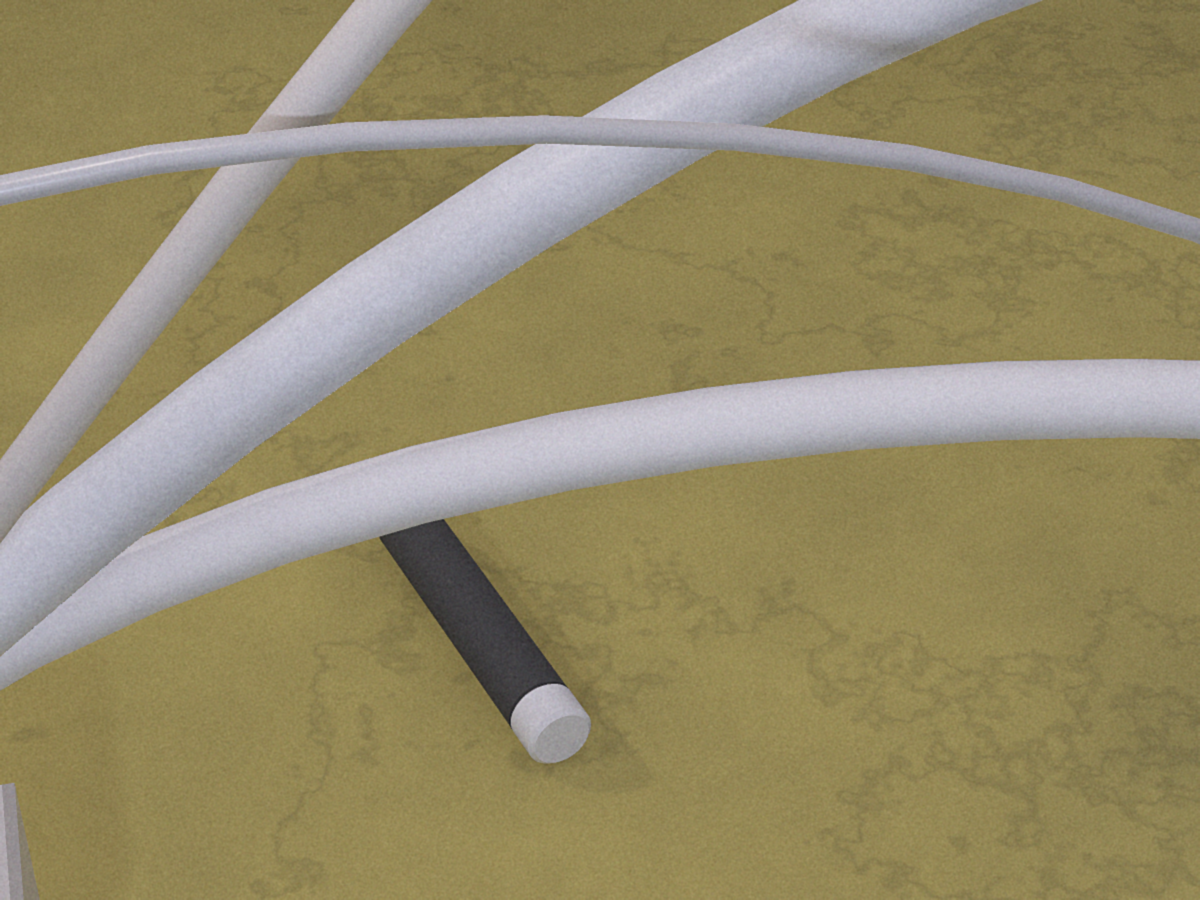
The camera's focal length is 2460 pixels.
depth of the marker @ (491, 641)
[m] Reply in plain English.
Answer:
The depth at the marker @ (491, 641) is 0.505 m.
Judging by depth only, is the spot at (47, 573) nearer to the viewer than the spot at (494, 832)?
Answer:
Yep
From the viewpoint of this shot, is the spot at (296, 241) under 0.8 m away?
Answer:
Yep
